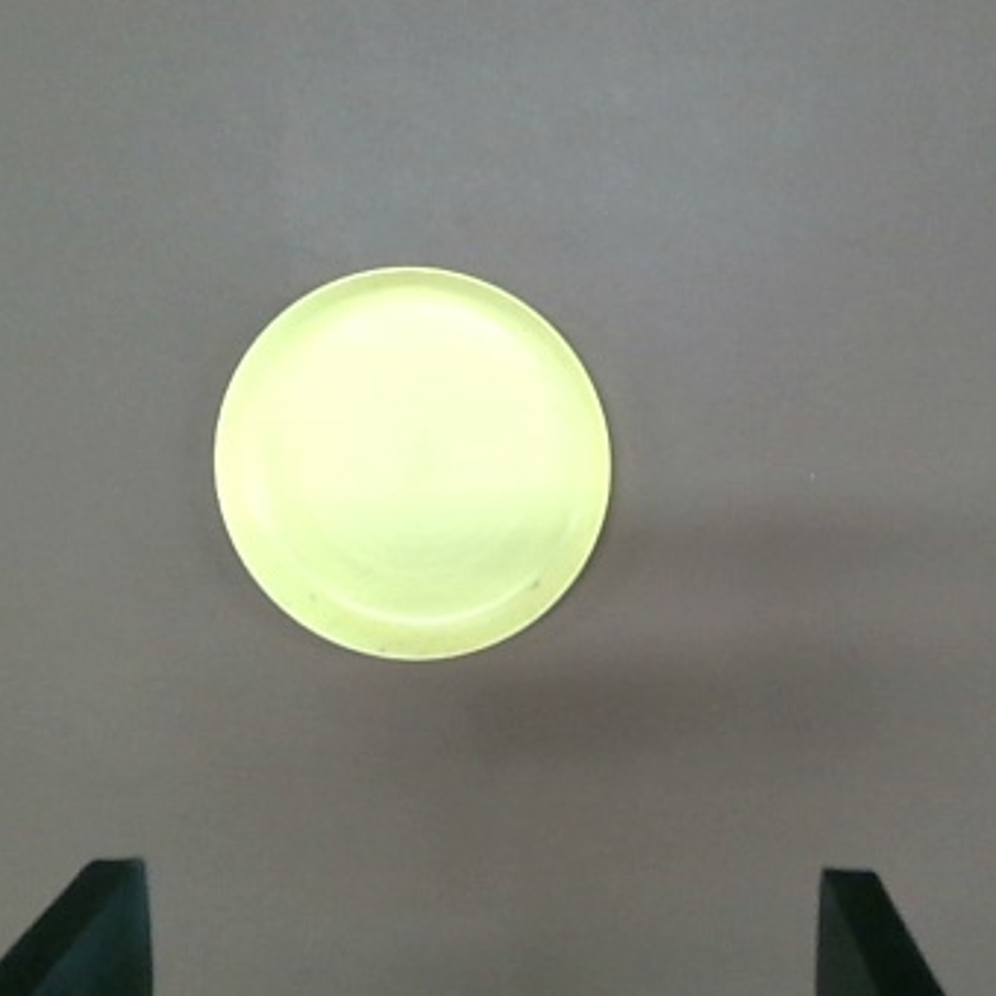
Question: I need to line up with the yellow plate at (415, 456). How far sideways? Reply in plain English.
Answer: My estimate is 5.8 cm to the left.

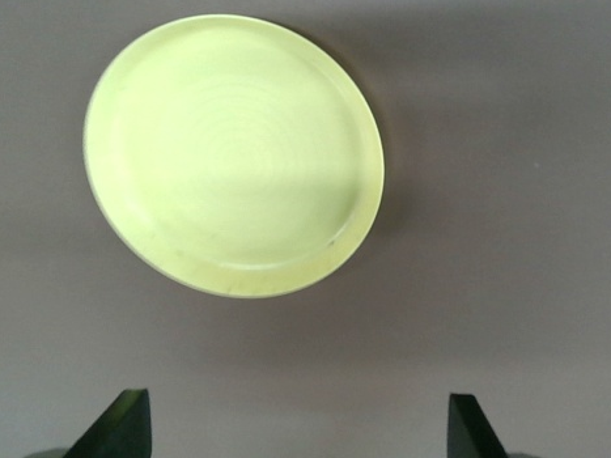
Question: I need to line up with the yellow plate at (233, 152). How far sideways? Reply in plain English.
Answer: My estimate is 5.4 cm to the left.

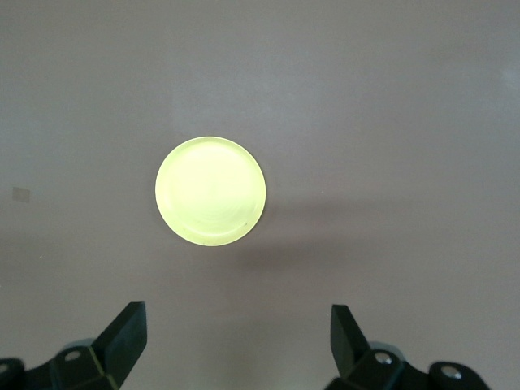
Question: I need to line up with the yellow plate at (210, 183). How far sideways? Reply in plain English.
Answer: My estimate is 7.4 cm to the left.

